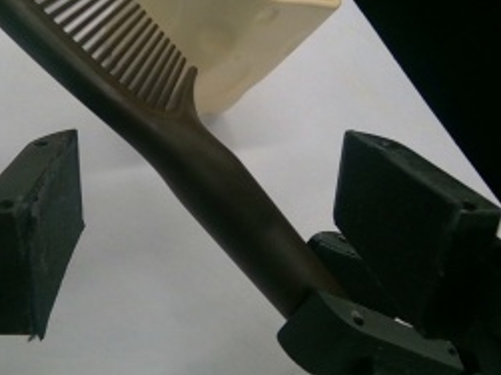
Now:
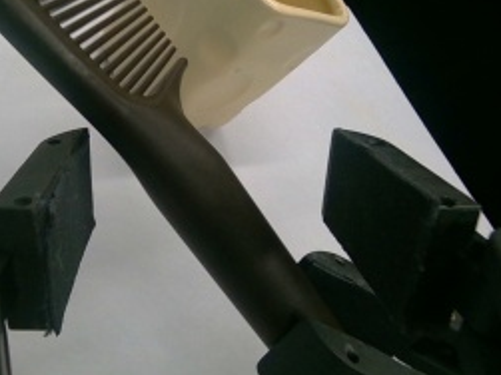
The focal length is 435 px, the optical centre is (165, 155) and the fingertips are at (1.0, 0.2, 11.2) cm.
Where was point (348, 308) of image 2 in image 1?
[351, 273]
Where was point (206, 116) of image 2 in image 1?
[209, 103]
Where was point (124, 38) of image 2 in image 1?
[129, 42]
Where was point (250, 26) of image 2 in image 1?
[247, 15]
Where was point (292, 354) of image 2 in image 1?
[306, 322]
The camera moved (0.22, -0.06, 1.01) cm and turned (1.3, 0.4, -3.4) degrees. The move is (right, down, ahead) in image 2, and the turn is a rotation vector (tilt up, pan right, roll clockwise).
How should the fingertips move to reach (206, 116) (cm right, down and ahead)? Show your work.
Same point in image 1: (209, 103)
Lens distortion: small
Without the rotation = (209, 103) rotated by (-1.3, -0.4, 3.4) degrees = (209, 116)
Parallax in x = 209 - 206 = 3 px, too small to triangulate
Estimated depth ≈ 26.0 cm
Right of the camera = (x - centre x) · depth / focal length = (206 - 165) · 26.0 / 435 = 2.5 cm
Down from the camera = (y - centre y) · depth / focal length = (116 - 155) · 26.0 / 435 = -2.3 cm
Offset = (right, down, depth) - fingertips = (2.5, -2.3, 26.0) - (1.0, 0.2, 11.2) = (1.5, -2.5, 14.8) cm
Between the fingers? no
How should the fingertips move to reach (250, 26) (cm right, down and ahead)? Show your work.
Same point in image 1: (247, 15)
Lens distortion: small
Without the rotation = (247, 15) rotated by (-1.3, -0.4, 3.4) degrees = (251, 31)
Parallax in y = 31 - 26 = 5 px, too small to triangulate
Estimated depth ≈ 18.8 cm
Right of the camera = (x - centre x) · depth / focal length = (250 - 165) · 18.8 / 435 = 3.7 cm
Down from the camera = (y - centre y) · depth / focal length = (26 - 155) · 18.8 / 435 = -5.6 cm
Offset = (right, down, depth) - fingertips = (3.7, -5.6, 18.8) - (1.0, 0.2, 11.2) = (2.7, -5.8, 7.6) cm
Between the fingers? no
